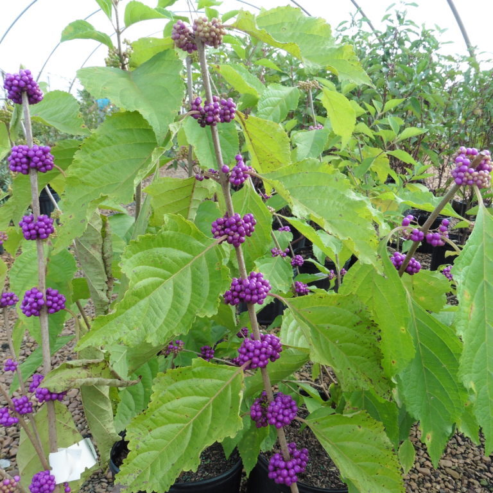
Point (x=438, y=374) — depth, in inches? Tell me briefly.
In camera coordinates, point (x=438, y=374) has a depth of 18.8in.
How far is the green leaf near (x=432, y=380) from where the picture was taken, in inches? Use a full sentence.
Looking through the camera, the green leaf near (x=432, y=380) is about 18.9in away.
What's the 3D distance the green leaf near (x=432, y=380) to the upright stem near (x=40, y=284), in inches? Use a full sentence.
The Euclidean distance from the green leaf near (x=432, y=380) to the upright stem near (x=40, y=284) measures 13.0in.
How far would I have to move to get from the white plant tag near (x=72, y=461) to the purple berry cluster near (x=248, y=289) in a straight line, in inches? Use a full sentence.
The vector from the white plant tag near (x=72, y=461) to the purple berry cluster near (x=248, y=289) has a length of 8.5in.
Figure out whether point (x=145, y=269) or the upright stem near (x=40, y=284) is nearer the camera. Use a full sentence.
For the upright stem near (x=40, y=284) versus point (x=145, y=269), closer to the camera is point (x=145, y=269).
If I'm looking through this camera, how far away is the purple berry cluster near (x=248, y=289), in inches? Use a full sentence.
Along the camera's viewing axis, the purple berry cluster near (x=248, y=289) is 18.9in out.
